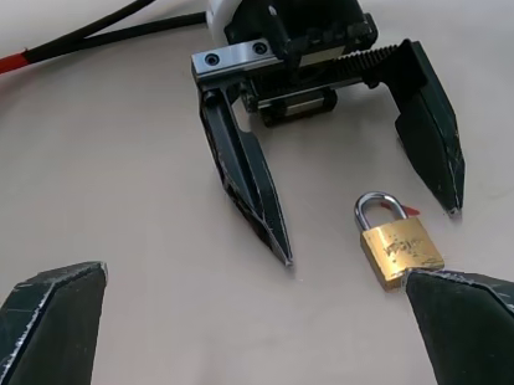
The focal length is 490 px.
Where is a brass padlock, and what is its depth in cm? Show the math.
Location: (397, 246)
Endpoints: (364, 250), (420, 222)
Span in pixels = √((420 − 364)² + (250 − 222)²) = 63 px
Physical span ≈ 2.4 cm
Depth = focal length × physical span / span in pixels = 490 × 2.4 / 63 = 18.7 cm
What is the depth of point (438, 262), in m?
0.18
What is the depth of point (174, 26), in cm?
26.1
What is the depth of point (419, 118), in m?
0.20
